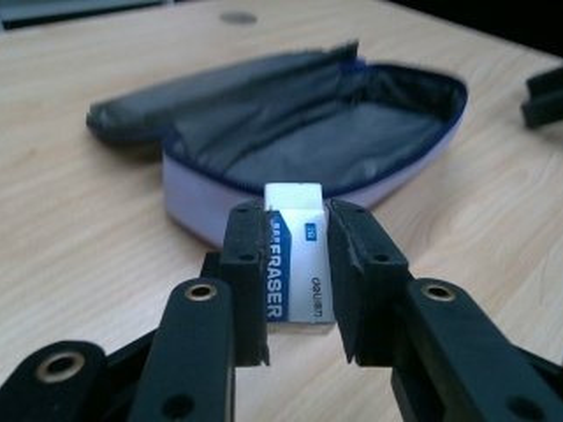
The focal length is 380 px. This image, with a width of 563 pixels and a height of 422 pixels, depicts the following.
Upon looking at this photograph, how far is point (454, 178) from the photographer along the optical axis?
28.2cm

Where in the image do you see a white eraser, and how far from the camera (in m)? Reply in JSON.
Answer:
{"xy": [294, 255], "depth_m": 0.100}

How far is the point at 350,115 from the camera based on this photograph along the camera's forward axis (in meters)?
0.317

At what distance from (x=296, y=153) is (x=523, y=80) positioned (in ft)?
1.036

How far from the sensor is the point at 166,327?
0.196 ft

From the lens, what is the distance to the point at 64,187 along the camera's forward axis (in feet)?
0.764

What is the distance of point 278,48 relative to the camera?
0.430m

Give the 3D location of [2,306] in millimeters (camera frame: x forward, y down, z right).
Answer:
(171, 45, -131)

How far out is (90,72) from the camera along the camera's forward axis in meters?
0.346

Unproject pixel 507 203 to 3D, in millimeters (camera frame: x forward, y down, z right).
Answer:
(269, -5, 154)

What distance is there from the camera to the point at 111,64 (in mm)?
362

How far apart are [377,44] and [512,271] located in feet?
1.109

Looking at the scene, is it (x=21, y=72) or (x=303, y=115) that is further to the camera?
(x=21, y=72)

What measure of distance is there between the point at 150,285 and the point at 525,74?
46.2cm

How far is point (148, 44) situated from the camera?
1.328ft

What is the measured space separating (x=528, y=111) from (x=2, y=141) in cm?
41.6

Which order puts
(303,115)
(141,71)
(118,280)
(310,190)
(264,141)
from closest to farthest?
1. (310,190)
2. (118,280)
3. (264,141)
4. (303,115)
5. (141,71)
